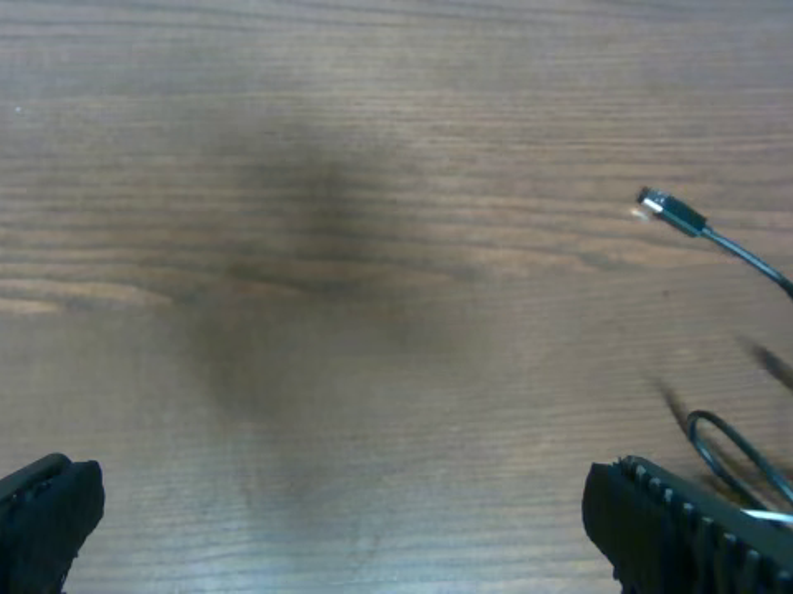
Is the small plug at x=658, y=200 on the left or right of the gripper as seen in the photo?
[A] right [B] left
A

Estimate depth: the small plug at x=658, y=200.
[A] 19.2cm [B] 6.4cm [C] 33.2cm [D] 11.1cm
C

